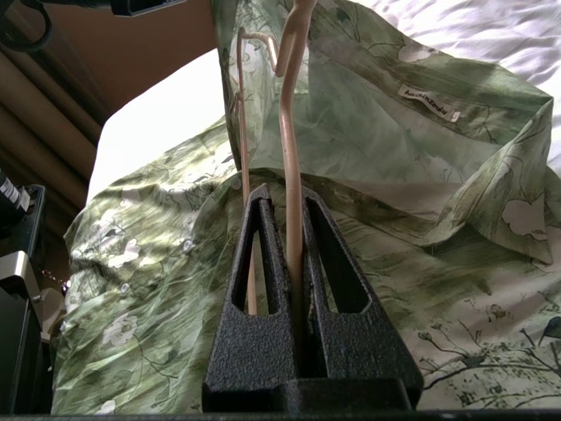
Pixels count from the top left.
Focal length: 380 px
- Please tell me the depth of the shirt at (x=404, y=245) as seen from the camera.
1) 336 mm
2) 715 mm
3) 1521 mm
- 1
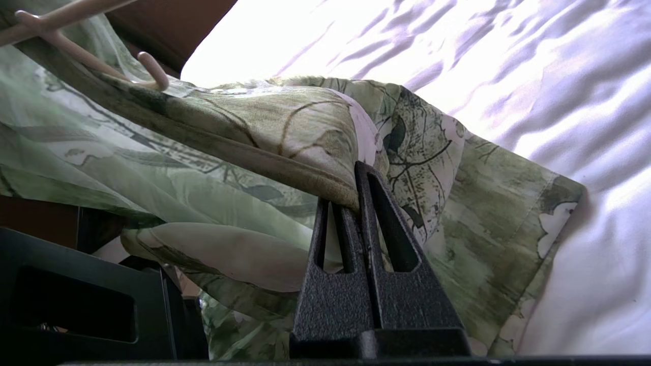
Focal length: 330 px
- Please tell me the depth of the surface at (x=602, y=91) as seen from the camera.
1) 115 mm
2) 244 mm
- 2
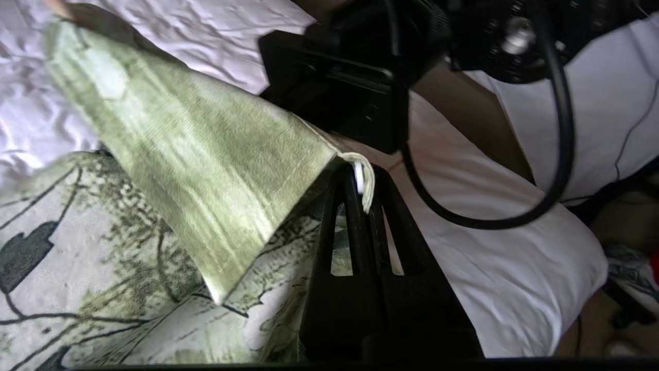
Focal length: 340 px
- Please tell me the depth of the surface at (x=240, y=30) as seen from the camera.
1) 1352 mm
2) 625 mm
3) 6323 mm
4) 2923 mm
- 2
